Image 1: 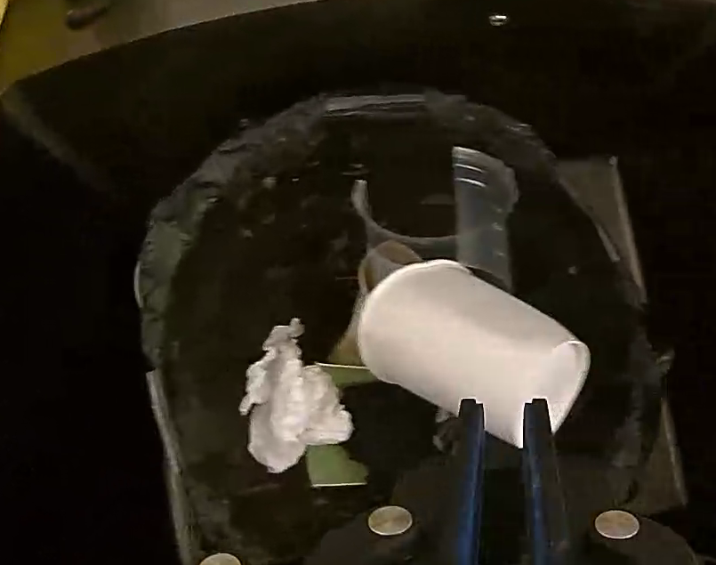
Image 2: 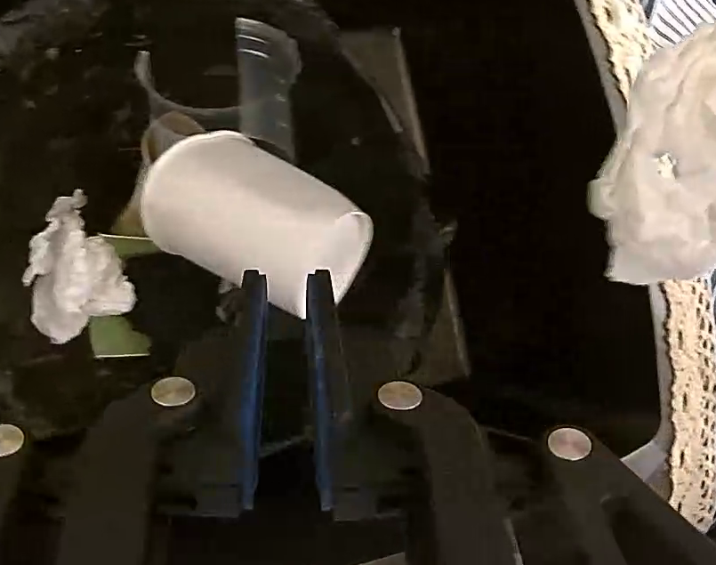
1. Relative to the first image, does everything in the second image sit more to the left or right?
left
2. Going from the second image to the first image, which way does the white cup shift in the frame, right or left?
right
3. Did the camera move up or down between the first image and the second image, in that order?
down
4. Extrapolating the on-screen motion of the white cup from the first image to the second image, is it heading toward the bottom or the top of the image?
the top
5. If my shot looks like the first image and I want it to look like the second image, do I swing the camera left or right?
right
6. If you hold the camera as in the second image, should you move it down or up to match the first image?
up
